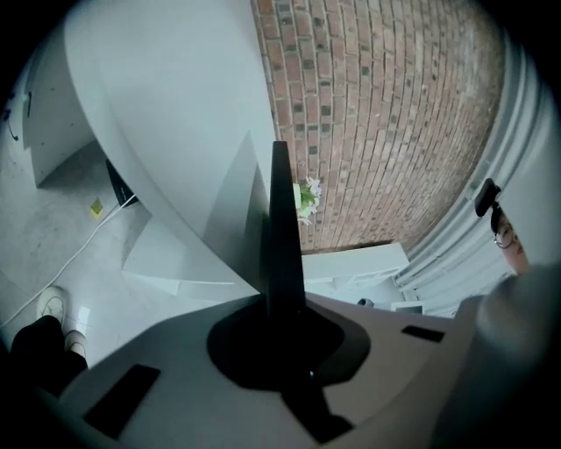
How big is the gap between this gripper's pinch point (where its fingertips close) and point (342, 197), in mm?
830

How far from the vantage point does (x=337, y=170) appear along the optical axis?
0.656 metres

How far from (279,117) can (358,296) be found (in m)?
2.523

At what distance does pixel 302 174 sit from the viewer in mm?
683

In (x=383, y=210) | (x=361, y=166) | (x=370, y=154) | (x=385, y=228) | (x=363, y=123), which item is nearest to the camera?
(x=363, y=123)

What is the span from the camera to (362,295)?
1.854 m

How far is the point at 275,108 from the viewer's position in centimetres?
43.4

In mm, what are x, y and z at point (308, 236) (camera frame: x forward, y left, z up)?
(1118, -243, -95)

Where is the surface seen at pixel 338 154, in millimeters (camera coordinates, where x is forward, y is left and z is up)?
(588, -298, 358)

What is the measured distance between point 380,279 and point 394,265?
498 mm

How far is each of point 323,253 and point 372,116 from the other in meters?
1.118

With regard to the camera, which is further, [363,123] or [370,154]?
[370,154]

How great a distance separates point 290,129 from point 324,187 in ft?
1.244

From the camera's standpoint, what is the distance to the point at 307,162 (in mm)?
630

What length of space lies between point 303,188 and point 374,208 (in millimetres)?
659

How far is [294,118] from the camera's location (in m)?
0.469

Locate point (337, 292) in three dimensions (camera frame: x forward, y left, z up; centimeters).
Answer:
(174.8, -84.8, -99.9)

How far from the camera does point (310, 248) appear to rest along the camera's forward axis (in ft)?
4.204

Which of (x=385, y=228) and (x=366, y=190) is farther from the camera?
(x=385, y=228)

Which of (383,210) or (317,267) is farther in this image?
(317,267)

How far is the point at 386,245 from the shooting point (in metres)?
1.152

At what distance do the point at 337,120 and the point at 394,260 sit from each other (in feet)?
4.334

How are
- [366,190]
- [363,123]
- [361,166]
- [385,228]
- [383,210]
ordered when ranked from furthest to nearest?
[385,228]
[383,210]
[366,190]
[361,166]
[363,123]

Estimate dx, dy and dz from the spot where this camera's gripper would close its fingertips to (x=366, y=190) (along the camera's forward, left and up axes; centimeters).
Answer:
(63.7, -55.2, 27.7)

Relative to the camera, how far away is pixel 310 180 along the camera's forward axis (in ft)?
1.960

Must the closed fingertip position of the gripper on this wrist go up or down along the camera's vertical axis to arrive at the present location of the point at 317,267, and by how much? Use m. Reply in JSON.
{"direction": "down", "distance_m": 0.334}
